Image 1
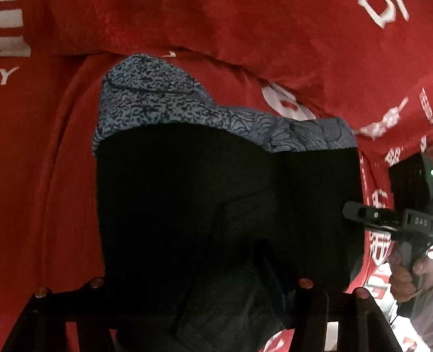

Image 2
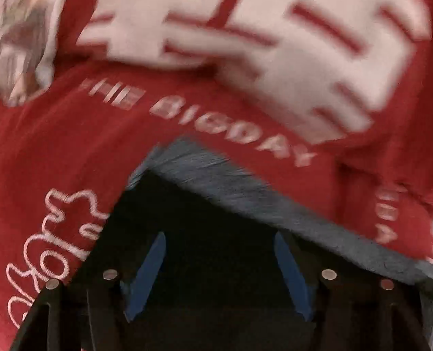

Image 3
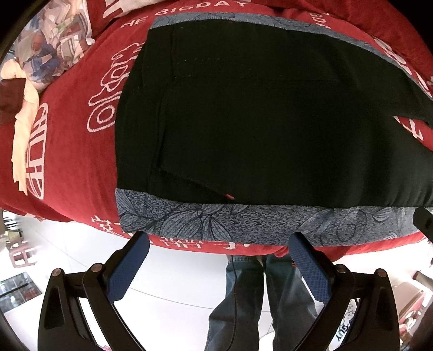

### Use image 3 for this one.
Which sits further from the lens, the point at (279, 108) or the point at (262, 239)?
point at (262, 239)

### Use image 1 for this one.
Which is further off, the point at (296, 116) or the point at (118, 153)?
point at (296, 116)

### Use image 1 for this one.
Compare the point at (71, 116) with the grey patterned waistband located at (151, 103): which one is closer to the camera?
grey patterned waistband located at (151, 103)

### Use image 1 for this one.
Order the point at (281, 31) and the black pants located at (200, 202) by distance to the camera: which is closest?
black pants located at (200, 202)

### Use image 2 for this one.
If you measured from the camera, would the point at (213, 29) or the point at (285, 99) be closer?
point at (213, 29)

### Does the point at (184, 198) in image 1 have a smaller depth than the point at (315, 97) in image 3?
Yes

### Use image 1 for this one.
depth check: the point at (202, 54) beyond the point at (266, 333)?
Yes

